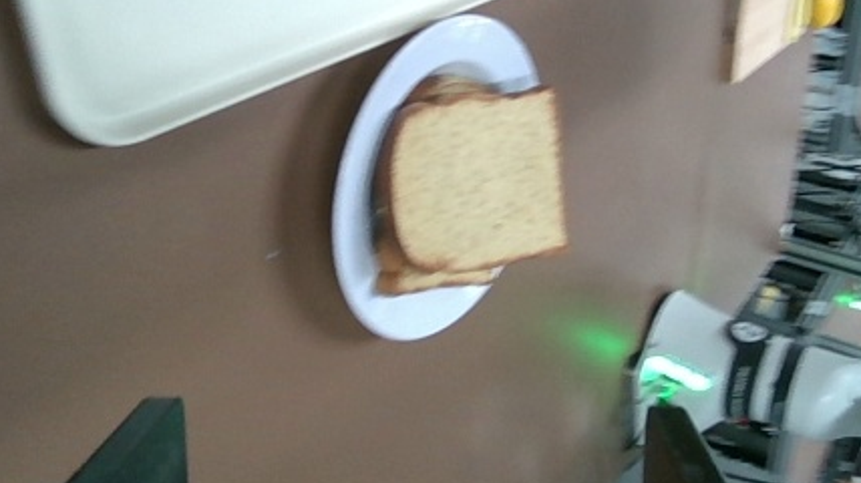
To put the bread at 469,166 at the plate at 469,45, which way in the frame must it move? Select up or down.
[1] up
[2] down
1
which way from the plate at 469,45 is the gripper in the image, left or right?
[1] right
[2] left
2
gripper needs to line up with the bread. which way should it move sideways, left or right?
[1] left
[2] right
2
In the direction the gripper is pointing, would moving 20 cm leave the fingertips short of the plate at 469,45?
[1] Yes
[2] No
1
